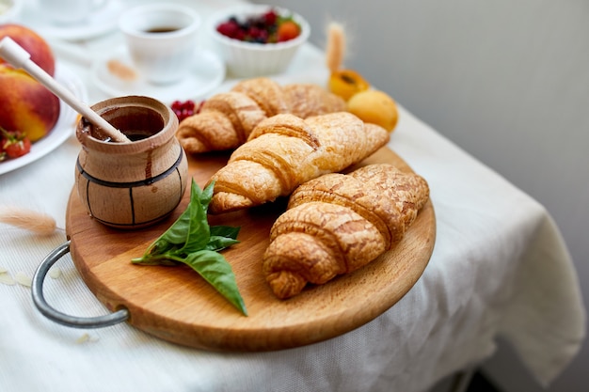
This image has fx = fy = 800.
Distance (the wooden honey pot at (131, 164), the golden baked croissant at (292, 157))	4.9 inches
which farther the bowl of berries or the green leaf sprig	The bowl of berries
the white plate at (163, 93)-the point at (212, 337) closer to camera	The point at (212, 337)
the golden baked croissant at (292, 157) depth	24.4 inches
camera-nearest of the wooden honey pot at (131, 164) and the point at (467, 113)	The wooden honey pot at (131, 164)
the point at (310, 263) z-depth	22.0 inches
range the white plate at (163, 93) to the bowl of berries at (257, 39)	4.5 inches
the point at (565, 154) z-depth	33.5 inches
